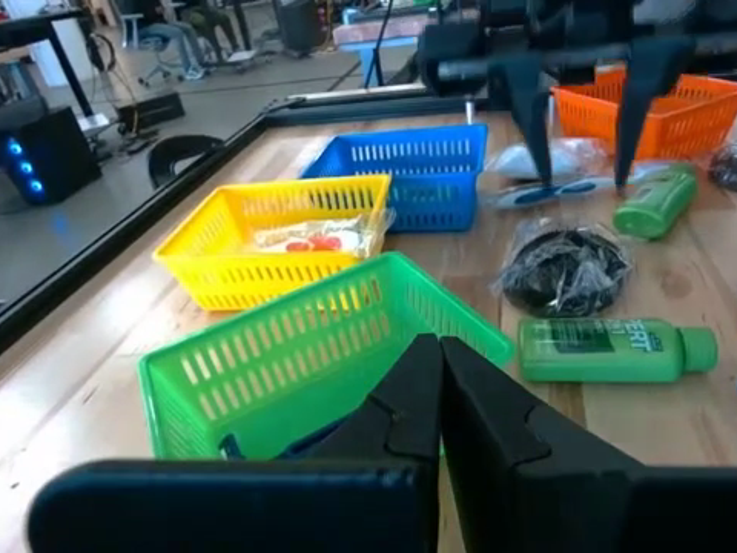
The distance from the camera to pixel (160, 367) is 26 centimetres.
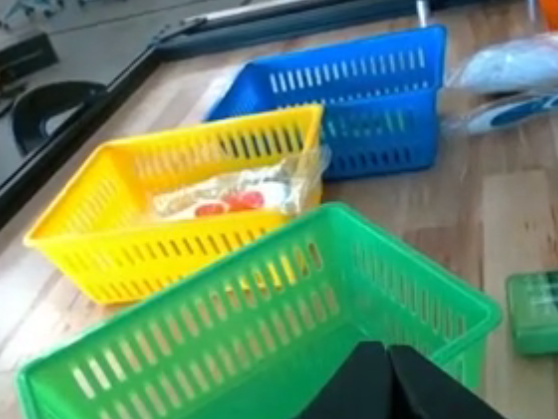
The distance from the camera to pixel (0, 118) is 391 centimetres.
